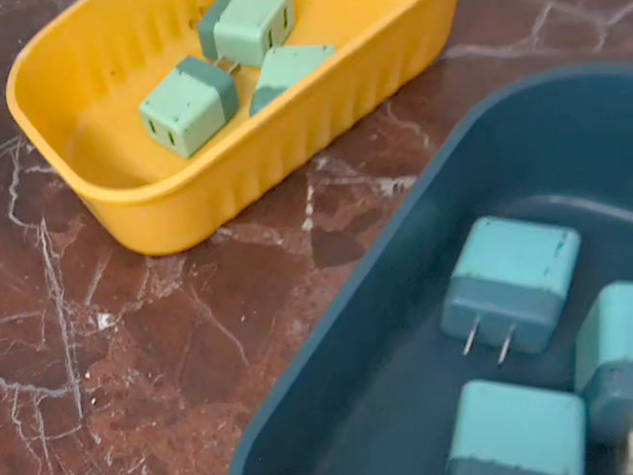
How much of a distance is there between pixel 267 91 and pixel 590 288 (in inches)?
7.12

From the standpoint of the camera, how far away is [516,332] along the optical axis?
315 millimetres

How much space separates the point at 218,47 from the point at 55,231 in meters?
0.149

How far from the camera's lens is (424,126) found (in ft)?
1.340

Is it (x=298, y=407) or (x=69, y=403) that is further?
(x=69, y=403)

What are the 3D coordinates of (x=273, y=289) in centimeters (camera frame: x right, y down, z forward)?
(-2.3, 2.5, 35.5)

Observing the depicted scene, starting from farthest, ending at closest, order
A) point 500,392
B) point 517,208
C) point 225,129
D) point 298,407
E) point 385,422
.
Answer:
point 225,129
point 517,208
point 385,422
point 500,392
point 298,407

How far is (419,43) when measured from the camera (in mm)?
397

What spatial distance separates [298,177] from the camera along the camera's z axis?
39.6cm

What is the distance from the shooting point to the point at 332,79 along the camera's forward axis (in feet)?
1.172

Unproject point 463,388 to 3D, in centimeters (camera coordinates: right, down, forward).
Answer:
(5.5, 5.8, 29.1)

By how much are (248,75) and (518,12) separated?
147mm

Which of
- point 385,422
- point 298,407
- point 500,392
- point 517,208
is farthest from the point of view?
point 517,208

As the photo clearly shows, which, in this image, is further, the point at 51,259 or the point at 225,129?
the point at 225,129

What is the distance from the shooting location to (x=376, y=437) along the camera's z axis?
0.990 ft

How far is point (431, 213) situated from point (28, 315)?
0.218 meters

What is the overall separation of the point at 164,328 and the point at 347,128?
0.145m

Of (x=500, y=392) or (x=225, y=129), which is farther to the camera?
(x=225, y=129)

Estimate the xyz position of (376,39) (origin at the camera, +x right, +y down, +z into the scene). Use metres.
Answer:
(0.022, -0.087, 0.364)

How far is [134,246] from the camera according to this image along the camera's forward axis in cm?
35.5

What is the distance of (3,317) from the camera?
354 mm

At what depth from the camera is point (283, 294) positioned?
0.352 m

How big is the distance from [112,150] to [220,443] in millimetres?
203
